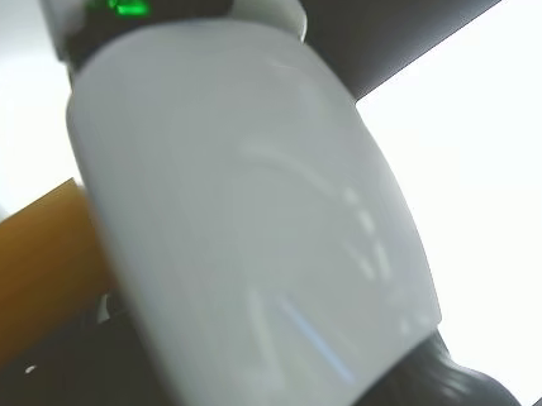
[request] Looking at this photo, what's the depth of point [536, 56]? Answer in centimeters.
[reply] 34.6 centimeters
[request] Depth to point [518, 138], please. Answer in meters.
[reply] 0.379 meters
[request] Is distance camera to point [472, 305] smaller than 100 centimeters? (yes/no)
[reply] Yes
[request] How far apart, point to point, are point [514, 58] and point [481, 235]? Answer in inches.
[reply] 6.7 inches
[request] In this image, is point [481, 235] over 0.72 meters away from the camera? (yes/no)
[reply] No
